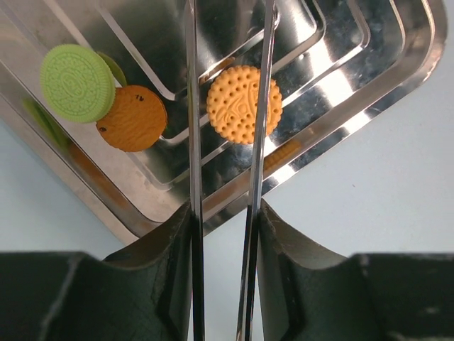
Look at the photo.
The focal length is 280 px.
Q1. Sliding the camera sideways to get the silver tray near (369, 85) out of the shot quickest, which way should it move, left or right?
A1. left

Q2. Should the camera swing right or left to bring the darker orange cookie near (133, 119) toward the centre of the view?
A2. left

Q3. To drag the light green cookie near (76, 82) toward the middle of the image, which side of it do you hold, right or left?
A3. right

